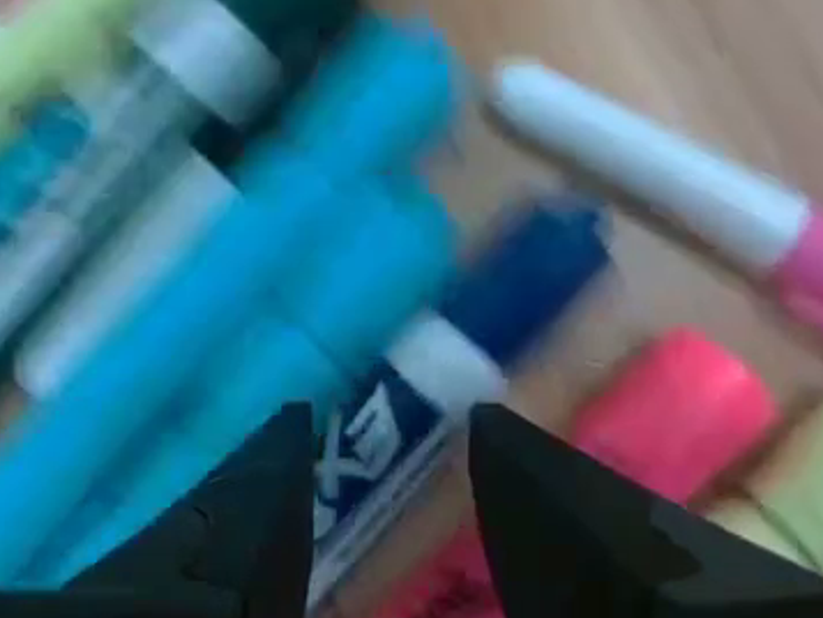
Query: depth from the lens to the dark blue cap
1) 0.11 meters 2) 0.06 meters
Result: 1)
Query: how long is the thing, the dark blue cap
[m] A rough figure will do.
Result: 0.03 meters
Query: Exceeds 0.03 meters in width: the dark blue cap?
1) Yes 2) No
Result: 2)
